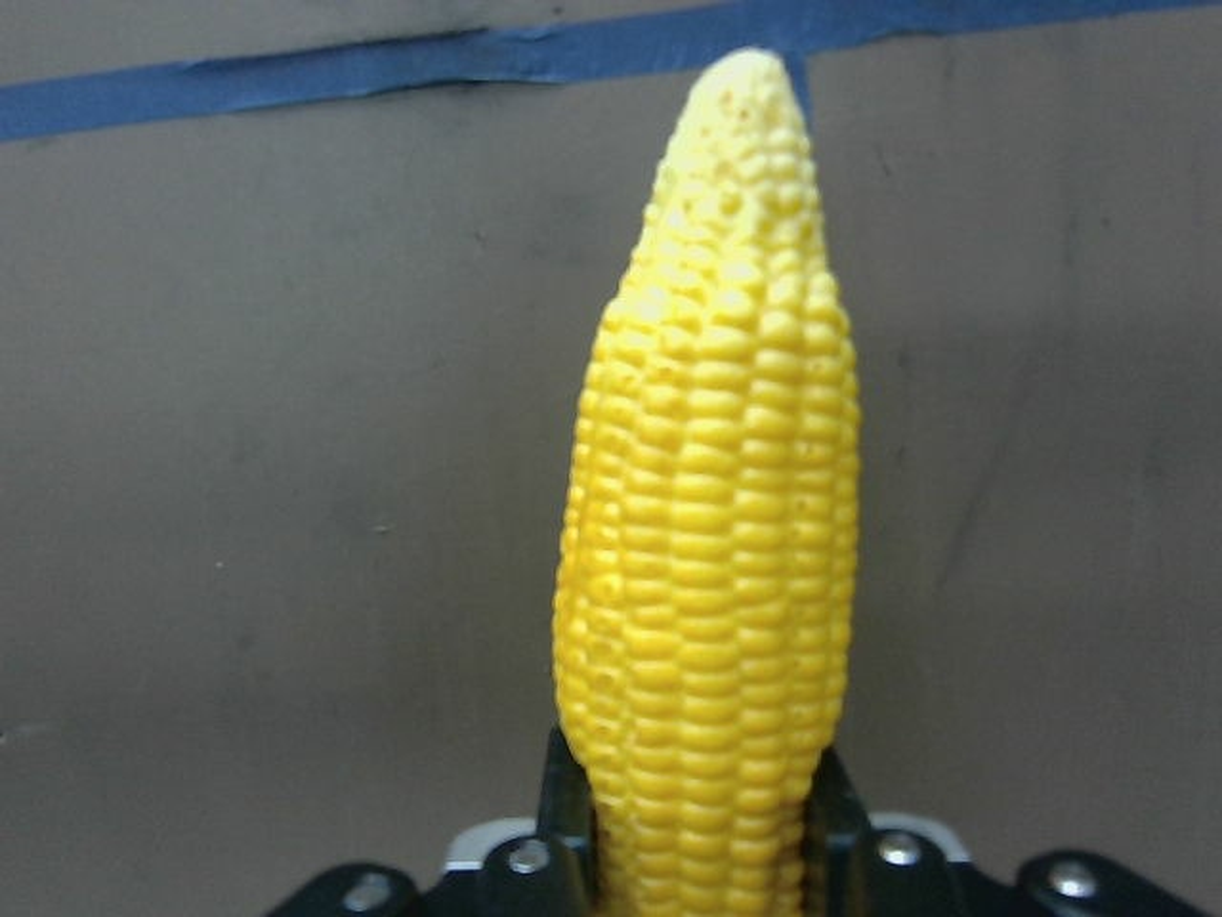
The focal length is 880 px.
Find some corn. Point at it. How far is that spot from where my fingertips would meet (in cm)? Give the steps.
Where the fingertips would meet: at (684, 778), depth ≈ 16.0 cm
Corn: at (711, 514), depth ≈ 12.0 cm
Ahead = object depth − fingertip depth = 12.0 − 16.0 = -4.0 cm
Right of the fingertips ≈ 0.1 cm
Down from the fingertips ≈ -5.1 cm
Total distance = √(ahead² + right² + down²) = √((-4.0)² + 0.1² + (-5.1)²) = 6.5 cm
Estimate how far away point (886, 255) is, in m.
0.162
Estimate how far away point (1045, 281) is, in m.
0.159
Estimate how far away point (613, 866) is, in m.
0.133
